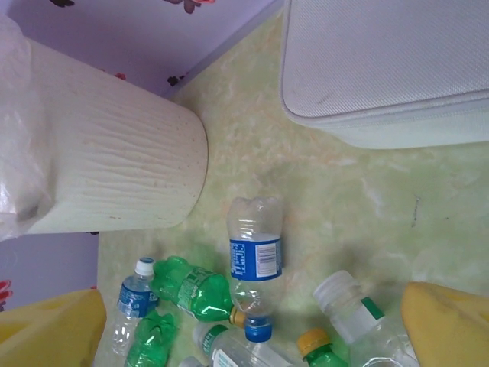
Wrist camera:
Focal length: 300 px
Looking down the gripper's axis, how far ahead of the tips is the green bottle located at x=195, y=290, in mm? 211
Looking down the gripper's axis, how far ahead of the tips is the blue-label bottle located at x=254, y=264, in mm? 176
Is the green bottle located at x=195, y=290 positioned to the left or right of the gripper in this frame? left
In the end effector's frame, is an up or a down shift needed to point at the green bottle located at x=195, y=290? down
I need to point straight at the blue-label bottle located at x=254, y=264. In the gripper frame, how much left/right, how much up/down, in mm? right 7, then down 133
